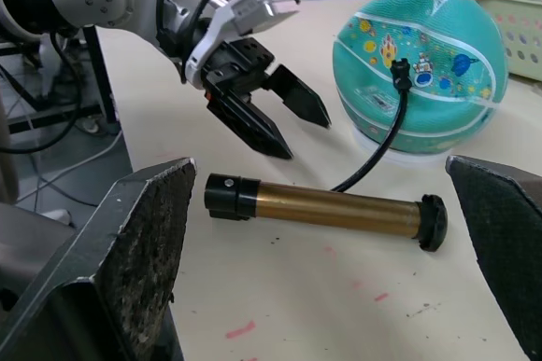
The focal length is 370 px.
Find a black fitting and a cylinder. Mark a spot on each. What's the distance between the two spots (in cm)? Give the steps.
Black fitting: at (433, 211), depth ~ 27.4 cm
Cylinder: at (232, 197), depth ~ 27.7 cm
Difference across the image ~ 15.3 cm
Depth difference = 27.7 - 27.4 = 0.3 cm
Straight-line distance = sqrt(difference across the image**2 + depth difference**2) = sqrt(15.3**2 + 0.3**2) = 15.3 cm
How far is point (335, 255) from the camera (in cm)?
28.4
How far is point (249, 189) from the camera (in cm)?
27.9
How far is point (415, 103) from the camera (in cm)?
33.3
